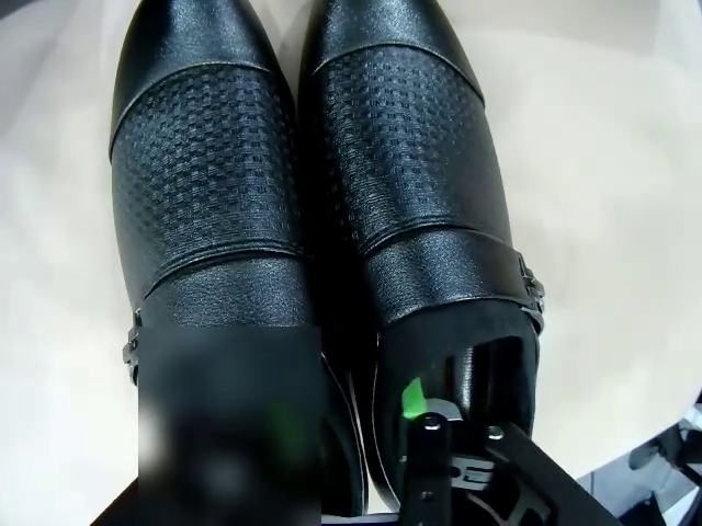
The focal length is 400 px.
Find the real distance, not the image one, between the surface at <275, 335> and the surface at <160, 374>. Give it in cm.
About 3.2cm
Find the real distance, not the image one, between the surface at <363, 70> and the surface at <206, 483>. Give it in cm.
About 13.7cm
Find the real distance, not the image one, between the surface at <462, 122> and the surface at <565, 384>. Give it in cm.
About 20.2cm
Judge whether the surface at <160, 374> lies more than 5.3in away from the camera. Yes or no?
No
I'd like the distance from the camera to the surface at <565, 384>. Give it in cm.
About 24.2cm
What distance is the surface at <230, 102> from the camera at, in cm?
About 12.6cm
